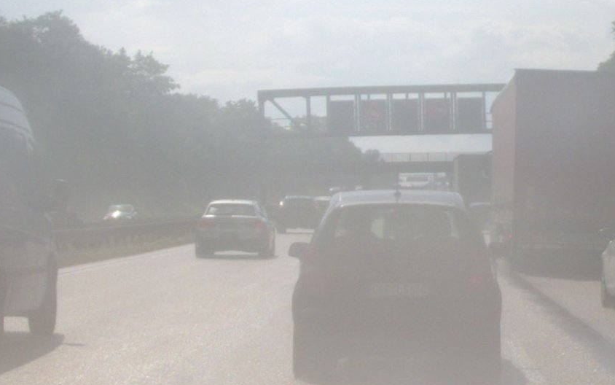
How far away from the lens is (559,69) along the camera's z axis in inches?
1970

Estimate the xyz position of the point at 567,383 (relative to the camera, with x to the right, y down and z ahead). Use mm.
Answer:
(2123, 1556, 20320)

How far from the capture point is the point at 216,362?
22.8 meters

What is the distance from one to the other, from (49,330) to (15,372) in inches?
187

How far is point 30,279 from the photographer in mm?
24015

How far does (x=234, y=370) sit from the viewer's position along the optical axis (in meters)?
22.1

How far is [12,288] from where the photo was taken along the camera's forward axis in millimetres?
23420

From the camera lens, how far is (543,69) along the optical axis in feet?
164

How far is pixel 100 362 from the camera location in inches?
892

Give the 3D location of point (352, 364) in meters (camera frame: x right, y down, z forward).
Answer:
(0.36, 1.37, 20.12)

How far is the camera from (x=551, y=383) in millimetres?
20116

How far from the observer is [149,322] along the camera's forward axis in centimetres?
2956

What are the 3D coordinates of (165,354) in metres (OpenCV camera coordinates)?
(-1.35, 1.54, 23.91)
